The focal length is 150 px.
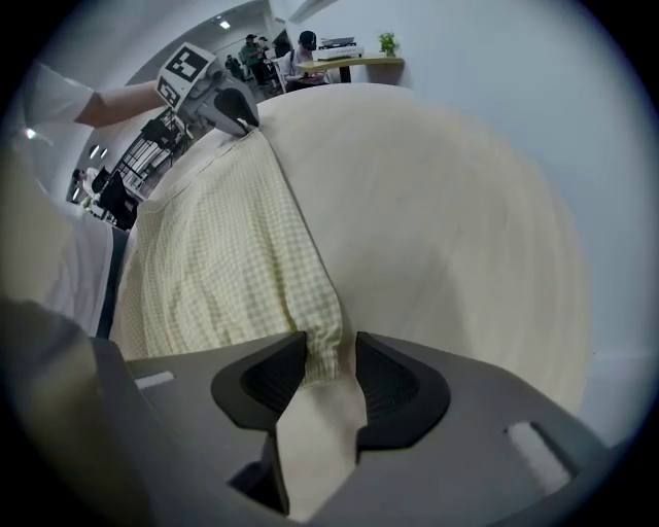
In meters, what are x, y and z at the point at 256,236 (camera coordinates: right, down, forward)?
(-0.063, -0.019, 0.125)

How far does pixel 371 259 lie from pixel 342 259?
2.1 centimetres

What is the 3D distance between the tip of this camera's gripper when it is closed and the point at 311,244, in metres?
0.066

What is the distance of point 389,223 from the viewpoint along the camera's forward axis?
11.7 cm

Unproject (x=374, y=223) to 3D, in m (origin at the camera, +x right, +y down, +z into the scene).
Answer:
(0.034, -0.027, 0.119)

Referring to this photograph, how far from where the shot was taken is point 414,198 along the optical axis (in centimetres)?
12.2

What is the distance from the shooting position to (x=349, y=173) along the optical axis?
14.2 cm

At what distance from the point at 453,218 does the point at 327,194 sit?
0.367 feet

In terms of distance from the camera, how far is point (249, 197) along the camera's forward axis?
140 mm

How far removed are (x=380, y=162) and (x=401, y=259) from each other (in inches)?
4.22

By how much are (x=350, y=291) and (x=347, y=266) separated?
0.060 feet

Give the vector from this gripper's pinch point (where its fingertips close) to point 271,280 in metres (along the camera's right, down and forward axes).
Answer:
(-0.038, -0.036, 0.009)

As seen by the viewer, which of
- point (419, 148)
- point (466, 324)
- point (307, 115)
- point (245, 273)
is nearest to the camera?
point (466, 324)

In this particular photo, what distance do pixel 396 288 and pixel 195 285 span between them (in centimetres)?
18.2

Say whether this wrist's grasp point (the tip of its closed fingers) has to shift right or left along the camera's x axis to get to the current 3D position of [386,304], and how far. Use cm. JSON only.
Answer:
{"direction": "right", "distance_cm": 4.4}

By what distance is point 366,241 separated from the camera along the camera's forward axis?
0.377 feet

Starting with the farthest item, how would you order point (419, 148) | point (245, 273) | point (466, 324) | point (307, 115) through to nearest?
1. point (307, 115)
2. point (419, 148)
3. point (245, 273)
4. point (466, 324)

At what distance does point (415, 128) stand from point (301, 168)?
0.551 ft

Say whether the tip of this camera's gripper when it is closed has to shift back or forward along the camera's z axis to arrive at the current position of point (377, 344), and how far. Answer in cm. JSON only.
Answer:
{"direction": "back", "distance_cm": 3.1}

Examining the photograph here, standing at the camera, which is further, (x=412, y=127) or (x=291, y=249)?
(x=412, y=127)

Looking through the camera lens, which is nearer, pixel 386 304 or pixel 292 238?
pixel 386 304

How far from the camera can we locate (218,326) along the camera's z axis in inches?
4.50

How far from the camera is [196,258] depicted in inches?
5.25

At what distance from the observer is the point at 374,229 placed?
0.385 feet

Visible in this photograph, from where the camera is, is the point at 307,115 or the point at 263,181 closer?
the point at 263,181

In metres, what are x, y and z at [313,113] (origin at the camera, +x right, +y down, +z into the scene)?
(-0.029, -0.249, 0.211)

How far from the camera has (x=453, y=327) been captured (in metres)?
0.084
